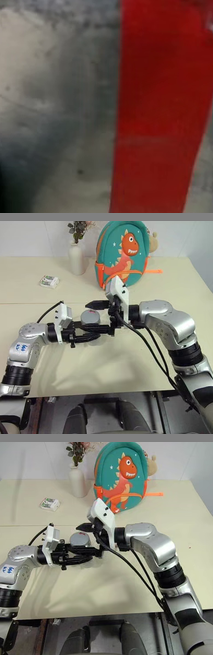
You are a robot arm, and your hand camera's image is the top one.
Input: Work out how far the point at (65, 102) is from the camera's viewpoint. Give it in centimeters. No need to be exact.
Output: 5 centimeters
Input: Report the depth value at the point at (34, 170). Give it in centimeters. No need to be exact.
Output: 6 centimeters
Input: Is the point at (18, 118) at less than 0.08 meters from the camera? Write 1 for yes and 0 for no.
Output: 1
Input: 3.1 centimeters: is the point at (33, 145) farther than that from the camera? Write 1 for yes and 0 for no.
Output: 1
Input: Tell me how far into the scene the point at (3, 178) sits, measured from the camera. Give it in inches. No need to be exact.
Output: 3 inches
